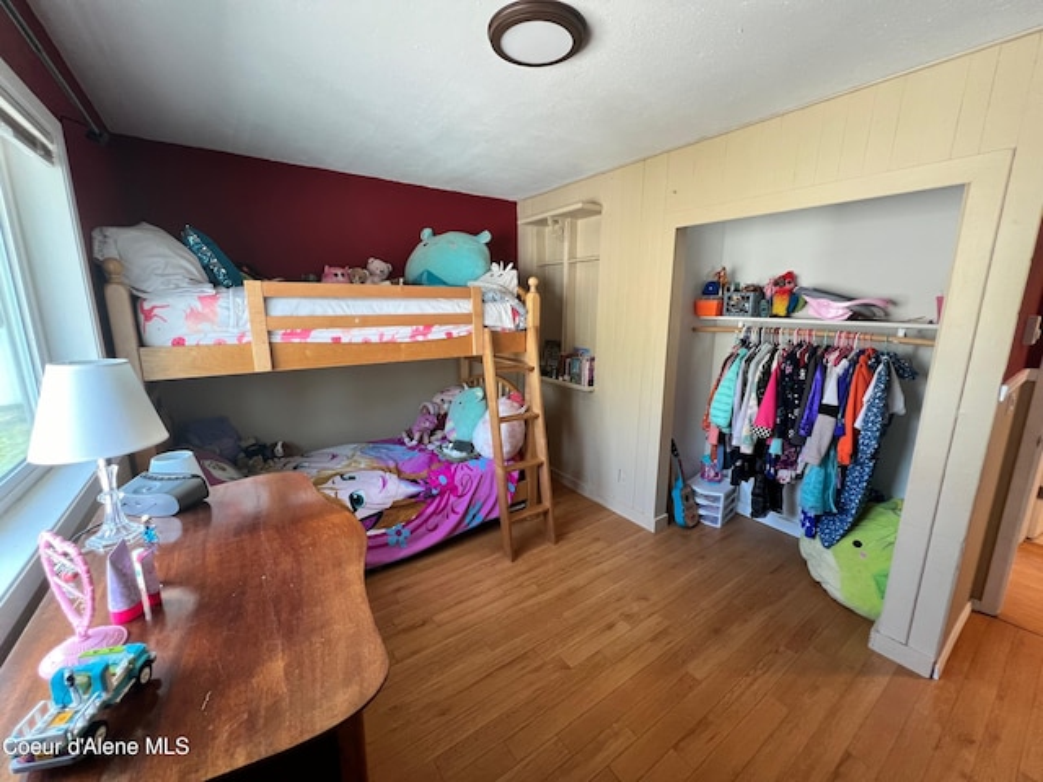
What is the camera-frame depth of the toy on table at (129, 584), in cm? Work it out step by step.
Edge pixels: (124, 541), (124, 624)
Physical span across the view ≈ 16.4 cm
Span in the image = 624 - 541 = 83 px
Focal length ≈ 430 px
Depth = focal length · physical span / span in the image = 430 · 16.4 / 83 = 85.0 cm
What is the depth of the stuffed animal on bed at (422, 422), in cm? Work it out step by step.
Edge pixels: (438, 404), (409, 446)
Physical span across the view ≈ 38.2 cm
Span in the image = √((438 - 409)² + (446 - 404)²) = 51 px
Depth = focal length · physical span / span in the image = 430 · 38.2 / 51 = 322.1 cm
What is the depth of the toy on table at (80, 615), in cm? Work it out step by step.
Edge pixels: (47, 531), (47, 680)
Physical span across the view ≈ 27.4 cm
Span in the image = 680 - 531 = 149 px
Depth = focal length · physical span / span in the image = 430 · 27.4 / 149 = 79.1 cm
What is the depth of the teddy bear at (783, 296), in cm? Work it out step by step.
Edge pixels: (784, 272), (784, 317)
Physical span across the view ≈ 25.9 cm
Span in the image = 317 - 272 = 45 px
Depth = focal length · physical span / span in the image = 430 · 25.9 / 45 = 247.5 cm
